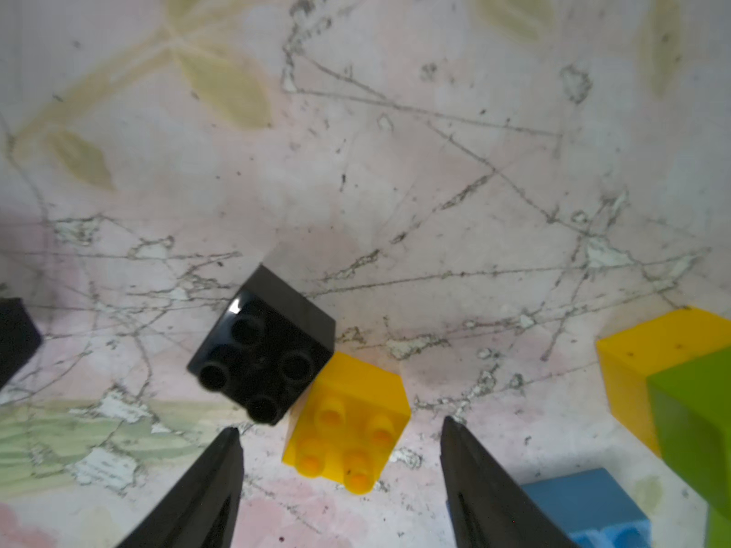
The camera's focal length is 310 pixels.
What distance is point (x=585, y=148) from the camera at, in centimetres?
9.5
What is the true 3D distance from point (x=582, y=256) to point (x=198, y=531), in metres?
0.128
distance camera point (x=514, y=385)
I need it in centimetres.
11.6
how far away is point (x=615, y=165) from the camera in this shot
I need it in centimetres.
9.7
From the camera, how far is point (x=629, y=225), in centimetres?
10.3
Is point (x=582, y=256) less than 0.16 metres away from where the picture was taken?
yes
